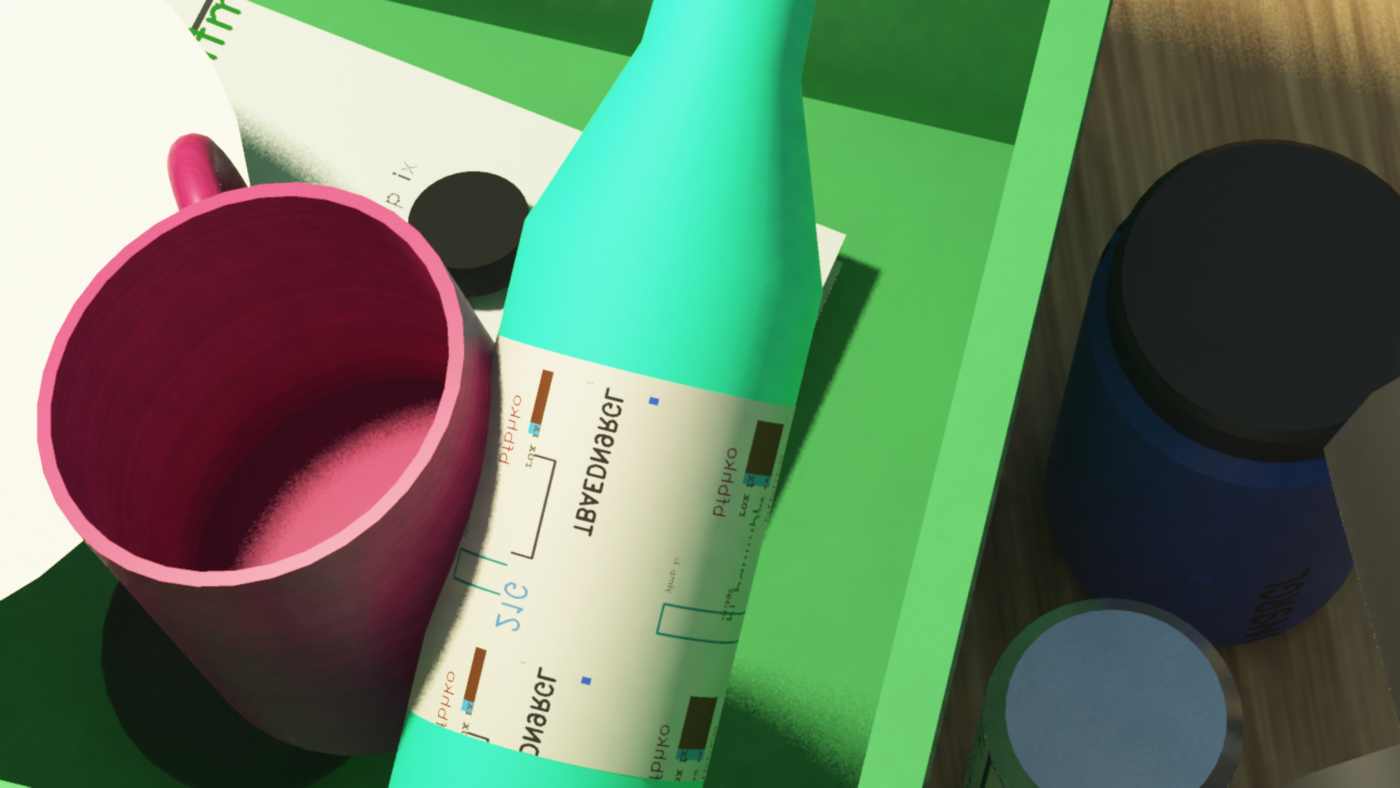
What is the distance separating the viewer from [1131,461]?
971mm

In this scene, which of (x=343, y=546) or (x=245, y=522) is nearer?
(x=343, y=546)

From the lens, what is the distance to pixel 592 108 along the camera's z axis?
1.10 m

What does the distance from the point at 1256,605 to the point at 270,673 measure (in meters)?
0.26

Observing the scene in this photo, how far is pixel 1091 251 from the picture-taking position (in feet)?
3.58

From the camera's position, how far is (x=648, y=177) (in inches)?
33.35

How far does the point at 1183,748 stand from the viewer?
900 mm

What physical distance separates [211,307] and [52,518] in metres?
0.06

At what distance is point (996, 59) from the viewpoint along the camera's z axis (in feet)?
3.47

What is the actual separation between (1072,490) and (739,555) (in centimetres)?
18.0

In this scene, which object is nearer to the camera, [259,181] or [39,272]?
[39,272]

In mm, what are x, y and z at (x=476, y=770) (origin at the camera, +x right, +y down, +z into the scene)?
(-43, 72, 849)

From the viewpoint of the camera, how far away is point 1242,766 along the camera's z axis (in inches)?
40.94

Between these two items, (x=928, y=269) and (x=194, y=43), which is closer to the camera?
(x=194, y=43)

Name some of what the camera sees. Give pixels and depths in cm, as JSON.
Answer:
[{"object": "jar", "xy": [1226, 386], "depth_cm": 93.9}]

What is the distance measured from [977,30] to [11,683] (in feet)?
0.90

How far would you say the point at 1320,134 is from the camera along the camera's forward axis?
110.4 cm

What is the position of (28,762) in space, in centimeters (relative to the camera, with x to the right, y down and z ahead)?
(-15.5, 8.5, 103.1)
